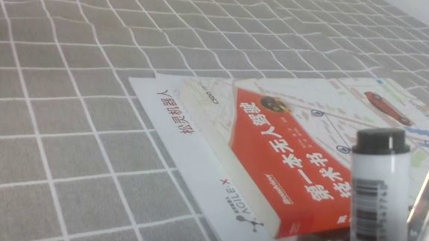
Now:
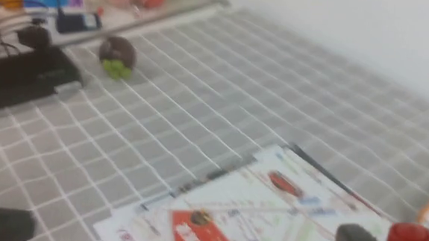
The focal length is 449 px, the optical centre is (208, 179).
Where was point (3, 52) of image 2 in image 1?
out of view
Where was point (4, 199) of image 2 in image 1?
[23, 25]
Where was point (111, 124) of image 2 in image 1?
[172, 7]
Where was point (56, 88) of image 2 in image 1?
out of view
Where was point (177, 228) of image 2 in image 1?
[242, 105]
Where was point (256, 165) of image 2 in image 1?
[349, 80]
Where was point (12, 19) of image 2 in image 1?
out of view
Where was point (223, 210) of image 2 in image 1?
[305, 107]
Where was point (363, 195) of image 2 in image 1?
out of view
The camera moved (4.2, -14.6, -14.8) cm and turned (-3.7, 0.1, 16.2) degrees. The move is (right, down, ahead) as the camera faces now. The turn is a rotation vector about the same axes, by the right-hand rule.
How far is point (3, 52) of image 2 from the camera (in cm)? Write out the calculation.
Match in image 1: out of view, so can't triangulate
Estimated depth ≈ 86.1 cm
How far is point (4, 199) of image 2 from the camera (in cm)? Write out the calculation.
Match in image 1: (23, 25)
Lens distortion: small
With the camera's turn undone = (23, 25) rotated by (3.7, -0.1, -16.2) degrees = (-22, 52)
Disparity in y = 52 - 199 = -147 px
Pixels from centre = 52 - 179 = -127 px
Depth = (focal length * move down - pixels from centre * move ahead) / disparity = (449 * (-14.6) - (-127) * (-14.8)) / (-147) = (-6555.4 - 1879.6) / (-147) = -8435 / (-147) = 57.4 cm
